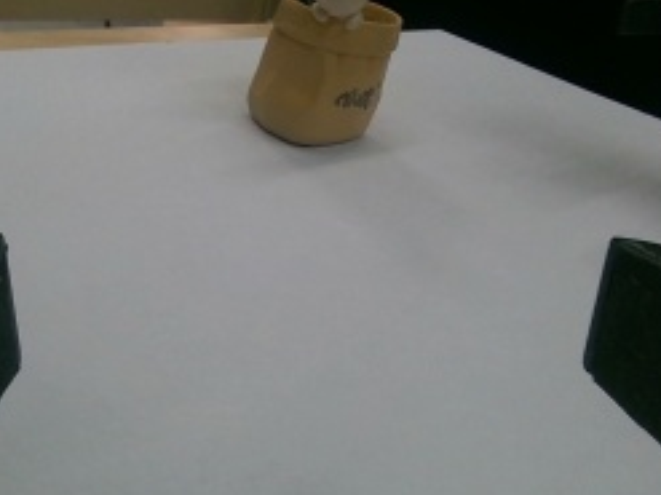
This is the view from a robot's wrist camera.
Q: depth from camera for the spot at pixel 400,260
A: 11.2 in
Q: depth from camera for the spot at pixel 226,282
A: 9.2 in
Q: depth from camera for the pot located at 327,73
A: 13.2 in
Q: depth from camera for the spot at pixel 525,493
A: 7.6 in
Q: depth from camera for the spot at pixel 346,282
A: 10.1 in
